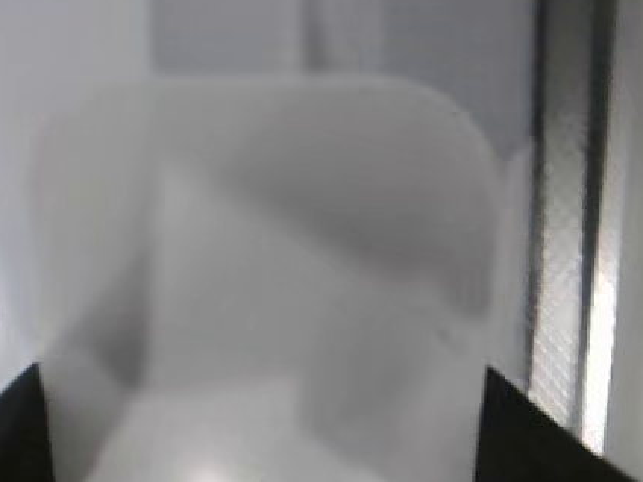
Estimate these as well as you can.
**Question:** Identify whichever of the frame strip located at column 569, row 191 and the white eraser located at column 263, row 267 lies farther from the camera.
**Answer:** The frame strip is the more distant one.

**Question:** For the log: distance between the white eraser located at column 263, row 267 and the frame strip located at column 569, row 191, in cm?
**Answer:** Roughly 8.7 centimetres in a straight line.

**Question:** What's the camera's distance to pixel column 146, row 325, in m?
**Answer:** Pixel column 146, row 325 sits about 0.102 metres away.

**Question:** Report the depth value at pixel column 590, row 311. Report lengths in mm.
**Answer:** Around 175 millimetres.

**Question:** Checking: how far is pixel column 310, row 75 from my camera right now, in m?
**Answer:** Around 0.154 metres.

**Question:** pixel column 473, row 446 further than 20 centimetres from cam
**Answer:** No

